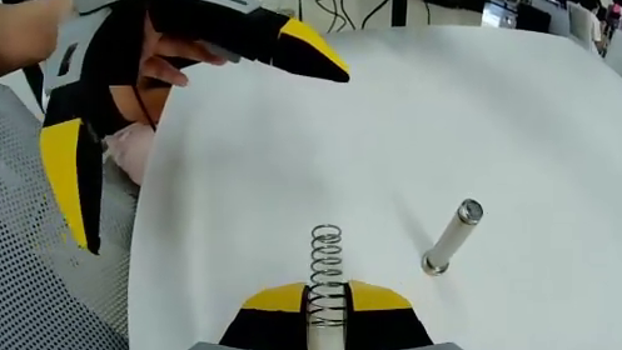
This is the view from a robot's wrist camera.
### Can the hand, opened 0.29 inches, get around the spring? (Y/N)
N

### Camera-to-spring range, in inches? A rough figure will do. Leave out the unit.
4

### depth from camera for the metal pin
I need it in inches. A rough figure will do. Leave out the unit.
5

